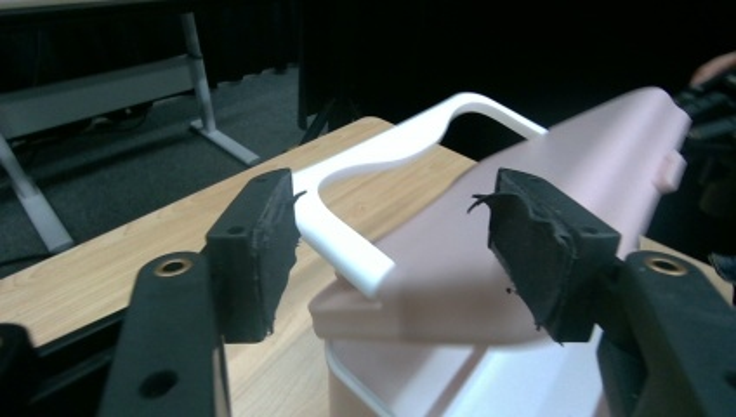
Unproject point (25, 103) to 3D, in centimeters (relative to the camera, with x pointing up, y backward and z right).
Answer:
(36.3, -128.9, -118.1)

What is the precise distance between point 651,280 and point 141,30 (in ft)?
7.38

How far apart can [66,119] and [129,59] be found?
55.7cm

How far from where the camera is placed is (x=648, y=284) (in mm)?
63

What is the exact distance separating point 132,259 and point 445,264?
0.41 metres

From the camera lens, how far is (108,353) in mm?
67

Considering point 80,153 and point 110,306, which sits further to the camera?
point 80,153

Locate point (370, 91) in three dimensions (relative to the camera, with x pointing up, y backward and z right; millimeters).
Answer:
(474, -1520, 10)

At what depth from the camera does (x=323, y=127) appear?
1665 mm

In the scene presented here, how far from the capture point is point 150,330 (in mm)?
56

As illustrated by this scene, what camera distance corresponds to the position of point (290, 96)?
2347mm

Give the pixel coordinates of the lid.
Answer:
[556, 174]

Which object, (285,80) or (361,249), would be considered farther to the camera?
(285,80)

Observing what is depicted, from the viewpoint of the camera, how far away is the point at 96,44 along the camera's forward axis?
1674mm

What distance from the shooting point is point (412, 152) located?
0.736 feet

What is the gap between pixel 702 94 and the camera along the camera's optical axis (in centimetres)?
25.3

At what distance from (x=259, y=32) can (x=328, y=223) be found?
249.9cm

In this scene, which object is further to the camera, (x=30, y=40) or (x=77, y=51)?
(x=77, y=51)
